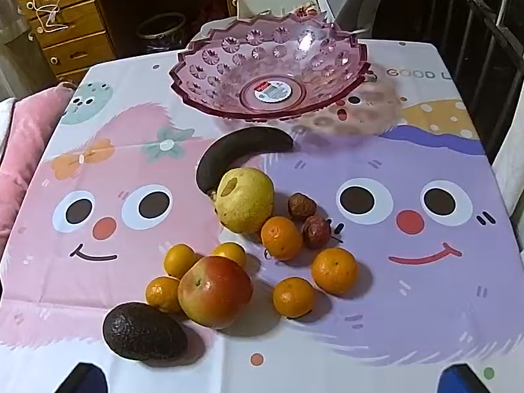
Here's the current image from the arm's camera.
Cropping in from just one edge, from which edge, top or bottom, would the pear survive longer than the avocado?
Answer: Bottom.
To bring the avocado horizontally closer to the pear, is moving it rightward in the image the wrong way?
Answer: No.
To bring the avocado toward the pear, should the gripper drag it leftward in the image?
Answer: No.
